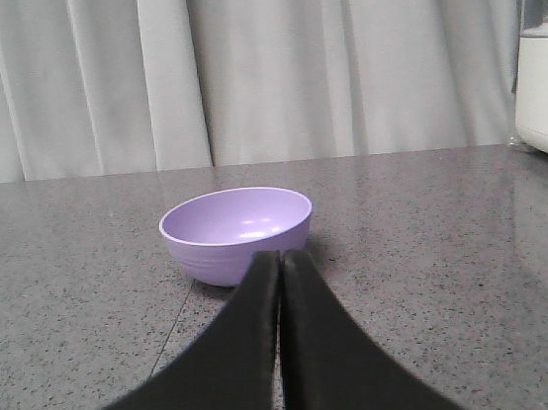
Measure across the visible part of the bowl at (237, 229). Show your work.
Actual size ≈ 12.9 cm
Edge pixels: (177, 260), (304, 196)
Apparent size = √((304 - 177)² + (260 - 196)²) = 142 px
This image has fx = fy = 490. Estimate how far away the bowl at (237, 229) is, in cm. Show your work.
Depth = focal length × actual size / apparent size = 490 × 12.9 / 142 = 44.5 cm
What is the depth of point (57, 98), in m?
0.82
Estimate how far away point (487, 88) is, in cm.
78.2
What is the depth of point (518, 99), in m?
0.70
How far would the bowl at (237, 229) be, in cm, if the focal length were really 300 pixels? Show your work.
Depth = focal length × actual size / apparent size = 300 × 12.9 / 142 = 27.3 cm
